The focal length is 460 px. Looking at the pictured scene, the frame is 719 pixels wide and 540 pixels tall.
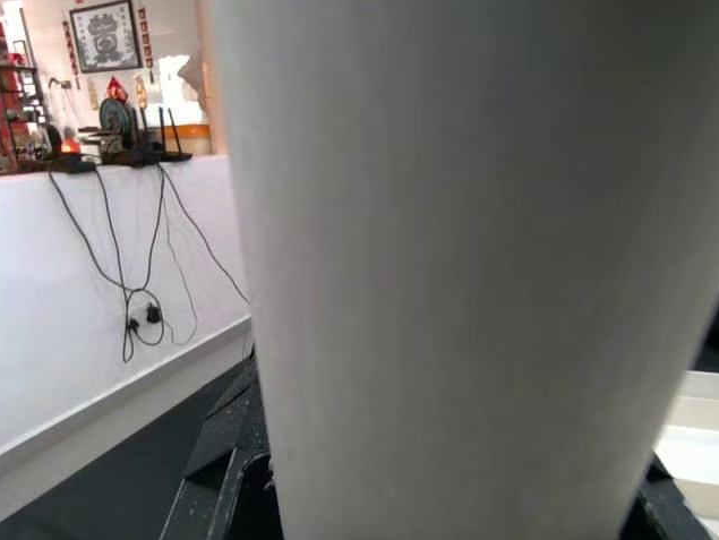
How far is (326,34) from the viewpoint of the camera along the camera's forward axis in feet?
0.130

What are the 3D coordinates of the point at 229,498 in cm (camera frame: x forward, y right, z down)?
(6.2, -1.8, 3.1)

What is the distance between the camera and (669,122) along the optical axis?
0.039 metres

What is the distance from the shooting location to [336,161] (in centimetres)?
4.3

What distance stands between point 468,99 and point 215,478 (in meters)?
0.060

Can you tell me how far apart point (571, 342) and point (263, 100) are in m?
0.039

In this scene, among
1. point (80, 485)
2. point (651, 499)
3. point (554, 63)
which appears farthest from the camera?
point (80, 485)

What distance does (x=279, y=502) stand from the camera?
0.214 ft

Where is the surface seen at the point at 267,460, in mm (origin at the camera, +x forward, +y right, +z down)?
(67, -13, 28)

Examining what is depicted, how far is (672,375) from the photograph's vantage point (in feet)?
0.172

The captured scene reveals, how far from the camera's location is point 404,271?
4.4 cm

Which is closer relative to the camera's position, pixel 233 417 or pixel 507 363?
pixel 507 363

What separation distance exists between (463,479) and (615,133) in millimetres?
40

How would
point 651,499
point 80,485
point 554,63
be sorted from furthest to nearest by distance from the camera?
1. point 80,485
2. point 651,499
3. point 554,63

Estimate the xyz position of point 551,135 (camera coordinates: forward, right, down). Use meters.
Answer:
(0.038, 0.016, -0.011)

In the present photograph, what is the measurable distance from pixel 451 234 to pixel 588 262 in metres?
0.013

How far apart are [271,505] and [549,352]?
47 mm

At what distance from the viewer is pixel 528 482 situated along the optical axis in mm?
53

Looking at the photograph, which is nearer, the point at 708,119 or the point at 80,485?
the point at 708,119

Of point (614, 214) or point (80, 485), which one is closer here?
point (614, 214)

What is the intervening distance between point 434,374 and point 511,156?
2.3 centimetres

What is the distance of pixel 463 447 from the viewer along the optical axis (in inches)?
2.02

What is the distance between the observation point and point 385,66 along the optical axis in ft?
0.128
